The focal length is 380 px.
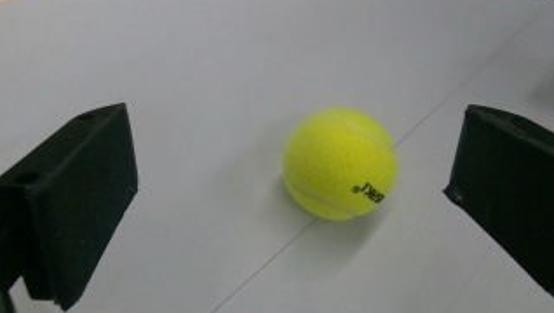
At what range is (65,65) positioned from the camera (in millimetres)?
272

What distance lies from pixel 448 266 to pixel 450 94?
6.41 inches

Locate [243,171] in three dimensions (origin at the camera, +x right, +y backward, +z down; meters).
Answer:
(-0.022, -0.246, 0.010)

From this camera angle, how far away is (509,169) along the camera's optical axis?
3.17 inches

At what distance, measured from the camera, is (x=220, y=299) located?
0.647 feet

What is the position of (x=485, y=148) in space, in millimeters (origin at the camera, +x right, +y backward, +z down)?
(47, -87, -2)

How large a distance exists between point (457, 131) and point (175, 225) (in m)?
0.232

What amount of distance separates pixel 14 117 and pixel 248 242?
0.174 m

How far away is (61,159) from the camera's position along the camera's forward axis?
0.070 m

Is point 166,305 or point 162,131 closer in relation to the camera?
point 166,305

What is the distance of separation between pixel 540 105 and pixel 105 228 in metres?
0.394

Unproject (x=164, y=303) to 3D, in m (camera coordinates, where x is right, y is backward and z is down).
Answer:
(-0.057, -0.191, 0.075)

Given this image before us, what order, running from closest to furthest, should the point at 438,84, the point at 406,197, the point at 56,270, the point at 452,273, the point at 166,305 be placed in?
the point at 56,270
the point at 166,305
the point at 452,273
the point at 406,197
the point at 438,84

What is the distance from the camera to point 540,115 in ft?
1.123

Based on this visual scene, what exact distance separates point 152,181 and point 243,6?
200 millimetres

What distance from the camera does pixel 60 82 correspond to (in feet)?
0.860

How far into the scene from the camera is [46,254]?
0.066 meters

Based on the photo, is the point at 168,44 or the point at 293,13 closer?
the point at 168,44

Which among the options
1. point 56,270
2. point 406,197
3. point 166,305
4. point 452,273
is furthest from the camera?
point 406,197

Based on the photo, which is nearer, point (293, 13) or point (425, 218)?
point (425, 218)

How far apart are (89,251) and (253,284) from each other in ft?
0.461

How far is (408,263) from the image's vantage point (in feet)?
0.762

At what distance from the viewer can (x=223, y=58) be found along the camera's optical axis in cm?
30.3
